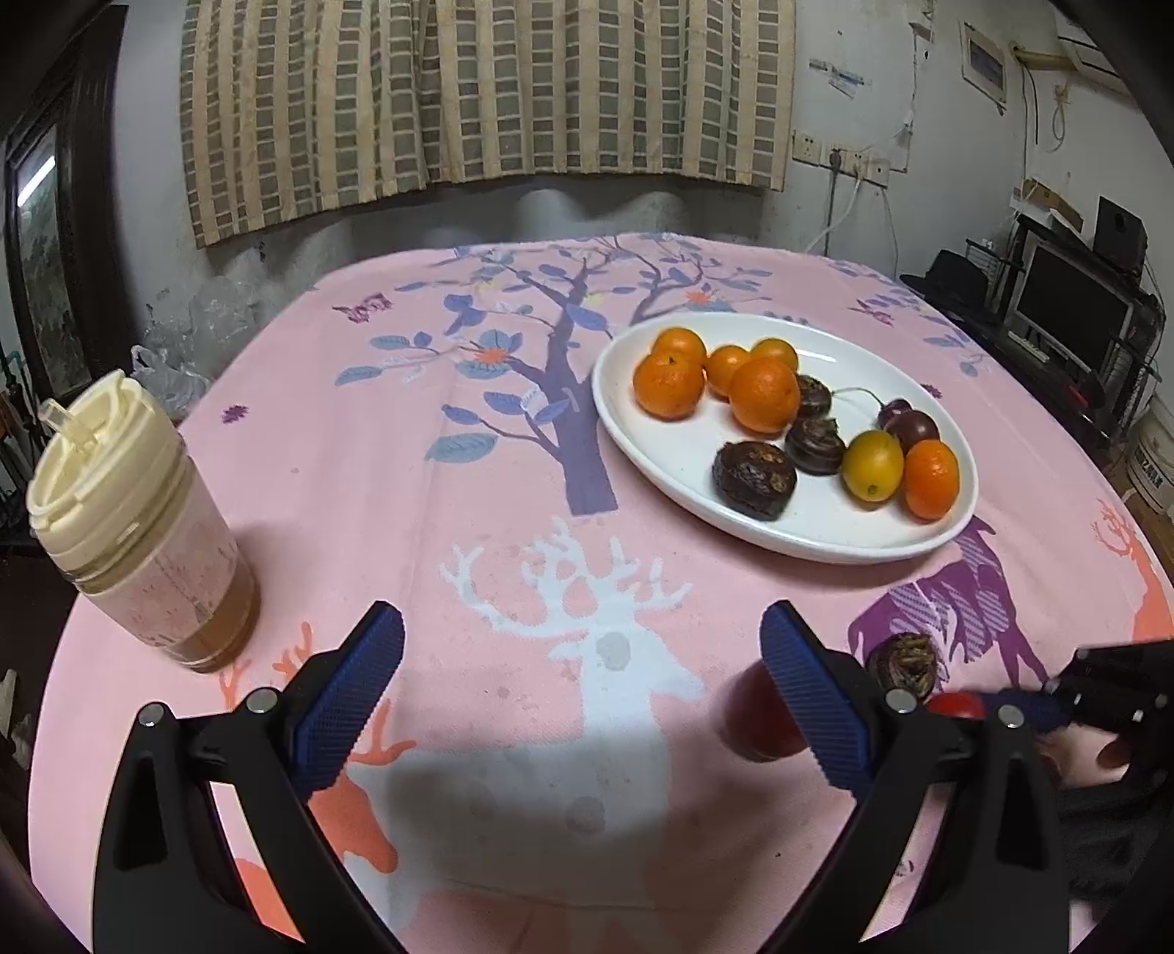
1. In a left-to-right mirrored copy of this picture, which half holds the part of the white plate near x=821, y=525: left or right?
left
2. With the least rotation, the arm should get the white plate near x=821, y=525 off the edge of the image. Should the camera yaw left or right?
left
